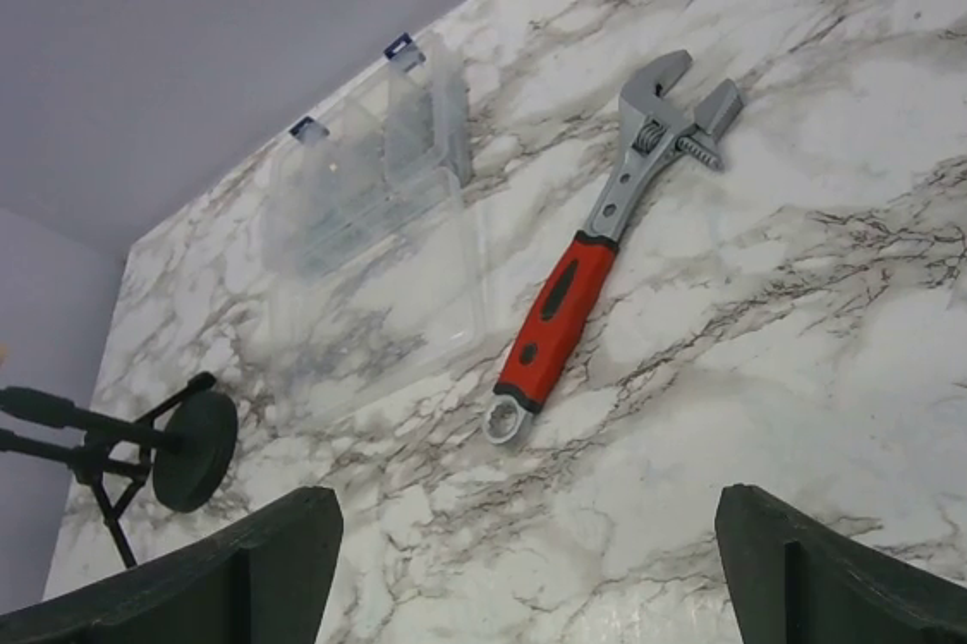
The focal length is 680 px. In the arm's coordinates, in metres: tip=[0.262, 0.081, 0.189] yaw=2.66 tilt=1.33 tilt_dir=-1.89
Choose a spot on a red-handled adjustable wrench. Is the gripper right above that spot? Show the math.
Red-handled adjustable wrench: pixel (658, 133)
Where the gripper would land: (779, 599)
Offset right in the image ≈ -0.025 m
Offset up in the image ≈ 0.261 m
Image right, in the arm's axes = (cos(yaw), sin(yaw)) = (cos(2.66), sin(2.66)) = (-0.886, 0.463)
Image up, in the arm's axes = (-sin(yaw), cos(yaw)) = (-0.463, -0.886)
Move = offset right × image right + offset up × image up = -0.025 × (-0.886, 0.463) + 0.261 × (-0.463, -0.886) = (-0.099, -0.243) m
Goal = tip + move = (0.262, 0.081) + (-0.099, -0.243) = (0.163, -0.162) m
Distance to move = √((-0.099)² + (-0.243)²) = 0.262 m
Lined up (within 0.02 m)? 0.262 ≥ 0.02, so no
